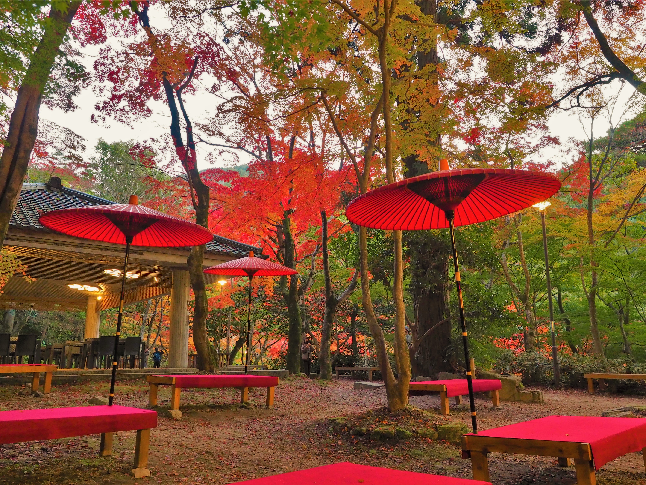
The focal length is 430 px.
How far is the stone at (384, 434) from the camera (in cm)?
455.5
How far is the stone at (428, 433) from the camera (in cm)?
460.5
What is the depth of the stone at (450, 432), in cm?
464.1
